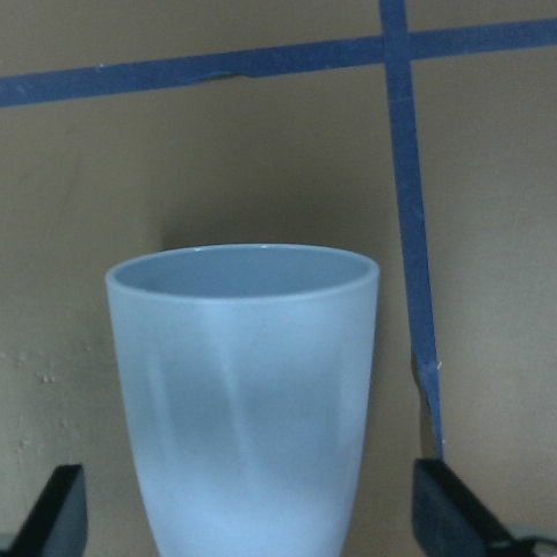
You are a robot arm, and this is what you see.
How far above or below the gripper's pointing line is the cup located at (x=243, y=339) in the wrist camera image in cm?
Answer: Up by 4.6 centimetres.
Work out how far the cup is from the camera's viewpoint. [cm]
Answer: Around 13.0 centimetres.
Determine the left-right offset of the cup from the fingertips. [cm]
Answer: Left by 0.3 centimetres.
